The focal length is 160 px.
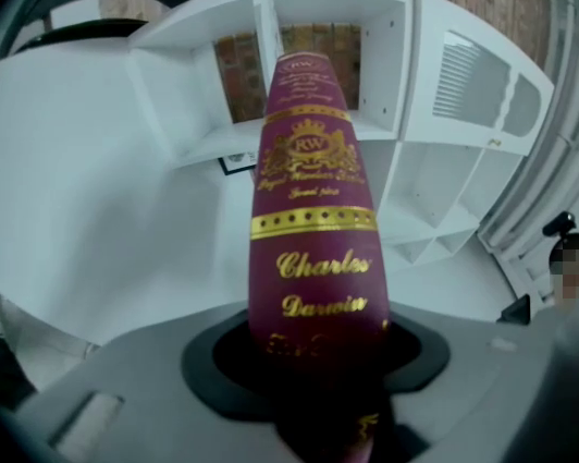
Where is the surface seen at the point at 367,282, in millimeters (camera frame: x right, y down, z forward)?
(34, 24, 67)

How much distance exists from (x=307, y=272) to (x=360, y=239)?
0.096 ft

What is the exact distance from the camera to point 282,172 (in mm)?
80

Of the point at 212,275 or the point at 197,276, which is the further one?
the point at 212,275

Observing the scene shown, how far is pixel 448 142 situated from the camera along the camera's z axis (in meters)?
0.242

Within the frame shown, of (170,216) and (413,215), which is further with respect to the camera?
(413,215)

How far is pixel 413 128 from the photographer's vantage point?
236mm

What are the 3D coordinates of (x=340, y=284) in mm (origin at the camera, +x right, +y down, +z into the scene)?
(21, 23, 65)

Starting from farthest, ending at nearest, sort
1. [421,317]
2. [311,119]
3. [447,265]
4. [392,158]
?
1. [447,265]
2. [392,158]
3. [311,119]
4. [421,317]

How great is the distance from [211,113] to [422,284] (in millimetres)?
1524

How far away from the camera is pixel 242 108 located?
473 millimetres

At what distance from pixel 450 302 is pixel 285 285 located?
1.448 meters

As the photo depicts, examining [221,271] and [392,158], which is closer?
[392,158]

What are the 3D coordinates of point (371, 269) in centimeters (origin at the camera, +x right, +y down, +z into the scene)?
(3.8, 1.8, 7.0)

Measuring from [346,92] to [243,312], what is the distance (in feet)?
2.137

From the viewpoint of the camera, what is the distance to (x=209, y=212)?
18.76 inches

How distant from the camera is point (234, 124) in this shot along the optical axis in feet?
1.469

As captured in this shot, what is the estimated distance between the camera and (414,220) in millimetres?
586

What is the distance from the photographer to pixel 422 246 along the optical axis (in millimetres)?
634

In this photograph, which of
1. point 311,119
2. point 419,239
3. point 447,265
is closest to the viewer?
point 311,119

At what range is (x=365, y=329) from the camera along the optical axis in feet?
0.207

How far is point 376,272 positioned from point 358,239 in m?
0.019

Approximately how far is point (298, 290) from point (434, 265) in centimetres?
149.6
